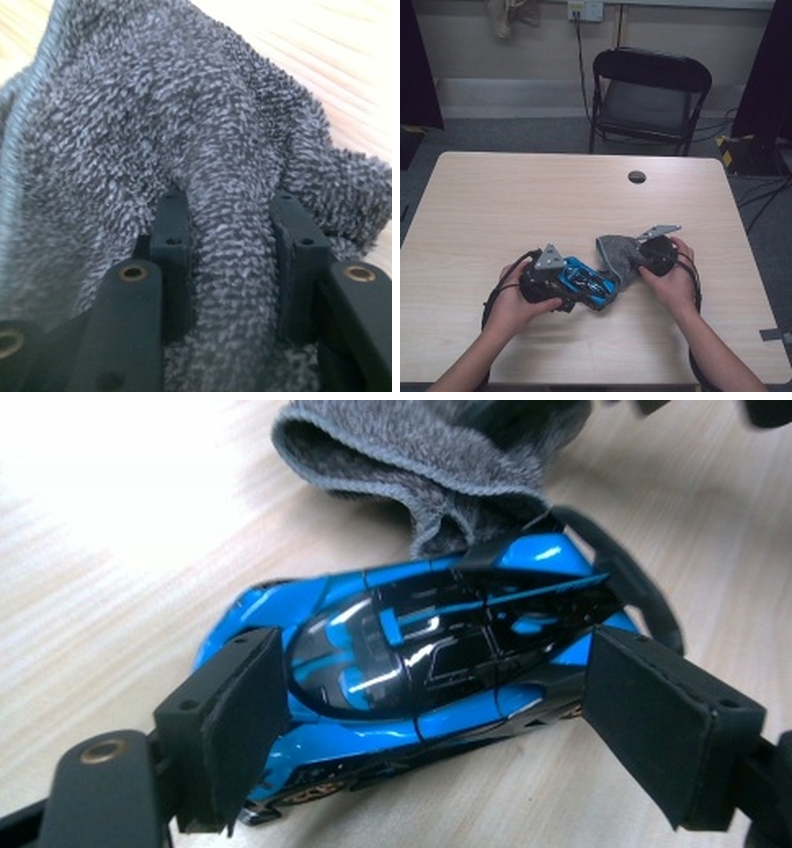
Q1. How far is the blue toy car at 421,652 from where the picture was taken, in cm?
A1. 11.7 cm or so.

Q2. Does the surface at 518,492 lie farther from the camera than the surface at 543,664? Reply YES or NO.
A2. YES

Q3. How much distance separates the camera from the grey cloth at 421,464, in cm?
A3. 15.8 cm from the camera.

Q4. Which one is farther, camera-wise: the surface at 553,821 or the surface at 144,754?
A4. The surface at 553,821 lies farther out.

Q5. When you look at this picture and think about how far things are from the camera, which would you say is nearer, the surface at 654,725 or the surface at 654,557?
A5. Closer: the surface at 654,725

